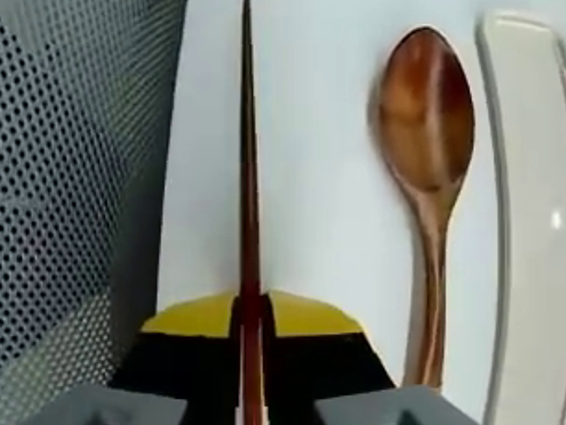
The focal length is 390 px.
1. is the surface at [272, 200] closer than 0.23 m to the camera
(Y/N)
Y
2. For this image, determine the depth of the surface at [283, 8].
About 14.1 cm
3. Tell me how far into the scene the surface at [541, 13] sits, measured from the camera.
About 15.4 cm
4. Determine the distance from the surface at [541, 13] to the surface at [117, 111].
About 20.9 cm
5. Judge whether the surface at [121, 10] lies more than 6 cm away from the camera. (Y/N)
Y
